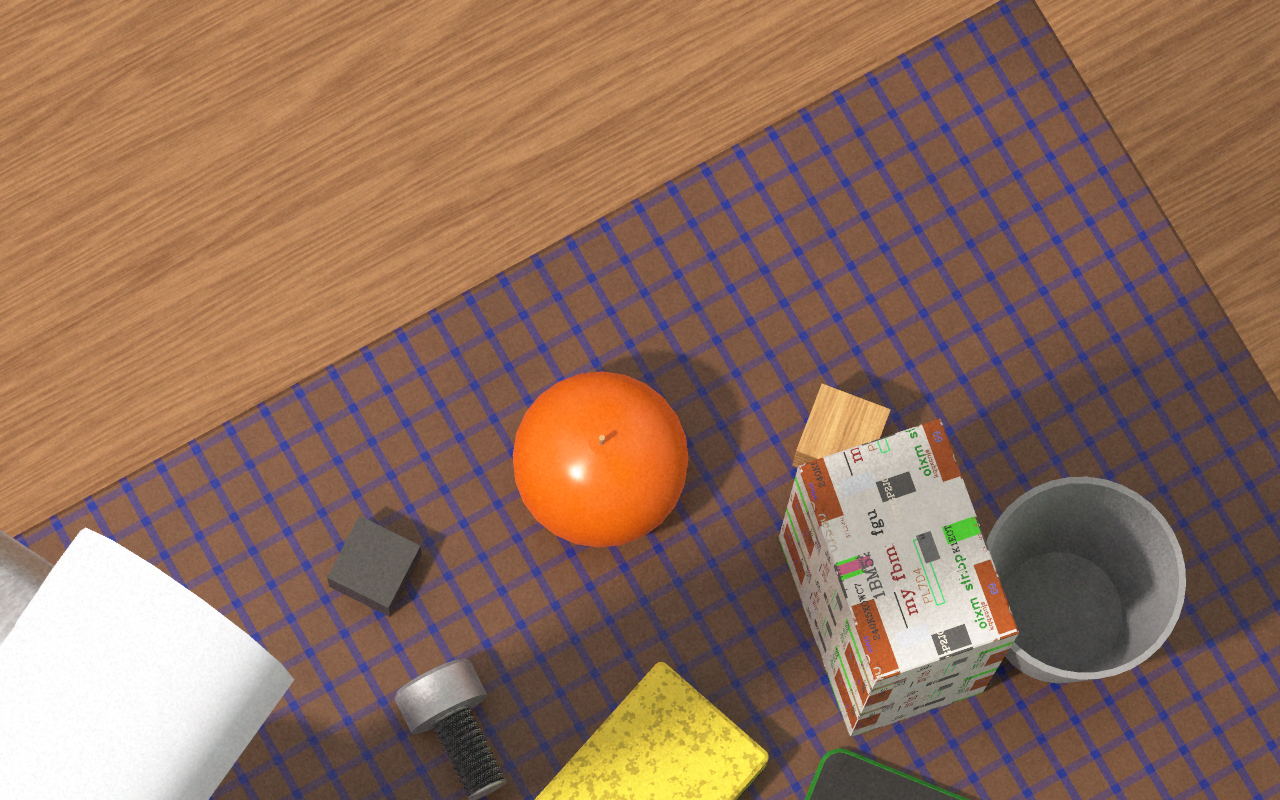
How far off is pixel (1213,540) from whoever took this picture? Use a full sentence.

The photo places pixel (1213,540) at a depth of 209 centimeters.

So how far away from us is the block at (374,566) in this picture? Use a full sentence.

Measured from the camera, the block at (374,566) is 205 centimeters away.

how far away is pixel (639,399) from the camera in this shot
Use a full sentence.

From where the picture was taken, pixel (639,399) is about 203 centimeters away.

Give the depth of the cup at (1086,578) relative to the camera. Use a full sentence.

The range from the camera to the cup at (1086,578) is 208 centimeters.

Pixel (1213,540) and the cup at (1086,578): distance? Use a full sentence.

The actual distance between pixel (1213,540) and the cup at (1086,578) is close to 6 centimeters.

